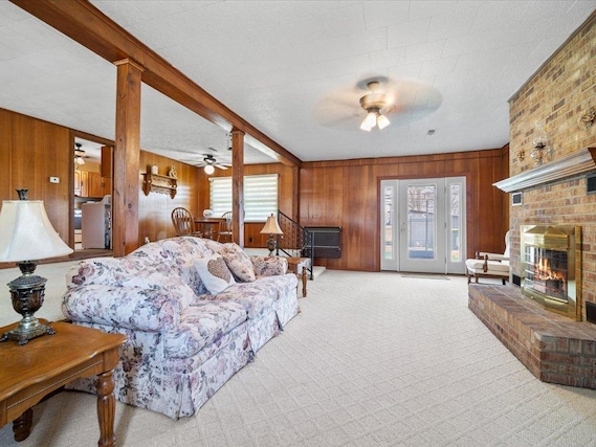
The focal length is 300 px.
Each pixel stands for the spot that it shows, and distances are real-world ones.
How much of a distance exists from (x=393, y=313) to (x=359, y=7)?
124 inches

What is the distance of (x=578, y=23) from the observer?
2.32 metres

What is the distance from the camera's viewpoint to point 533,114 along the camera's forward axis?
3177 mm

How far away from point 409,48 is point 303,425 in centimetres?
291

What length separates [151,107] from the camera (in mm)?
3952

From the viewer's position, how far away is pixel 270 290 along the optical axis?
2.83 meters

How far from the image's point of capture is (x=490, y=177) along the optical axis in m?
6.05

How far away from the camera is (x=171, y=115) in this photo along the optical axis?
4303 millimetres

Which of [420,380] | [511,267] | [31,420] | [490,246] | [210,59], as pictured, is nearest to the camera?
[31,420]

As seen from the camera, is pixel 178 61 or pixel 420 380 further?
pixel 178 61

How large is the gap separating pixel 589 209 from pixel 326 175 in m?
5.11

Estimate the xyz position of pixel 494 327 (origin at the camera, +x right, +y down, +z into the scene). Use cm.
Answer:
(194, 102, 300)

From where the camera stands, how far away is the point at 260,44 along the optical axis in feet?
8.08

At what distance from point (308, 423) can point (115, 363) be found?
107 centimetres

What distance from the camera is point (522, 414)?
5.90 feet

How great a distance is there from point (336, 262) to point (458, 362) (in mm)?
4590

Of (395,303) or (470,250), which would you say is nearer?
(395,303)

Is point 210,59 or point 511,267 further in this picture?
point 511,267

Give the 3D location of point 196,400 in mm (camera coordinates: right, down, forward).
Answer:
(-599, 1040, 1730)

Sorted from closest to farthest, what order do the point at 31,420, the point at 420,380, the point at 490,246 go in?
the point at 31,420
the point at 420,380
the point at 490,246

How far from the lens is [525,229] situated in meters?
3.31

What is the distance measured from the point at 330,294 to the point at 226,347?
271 cm

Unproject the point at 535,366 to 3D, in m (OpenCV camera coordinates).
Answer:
(1.73, 1.04, 2.22)
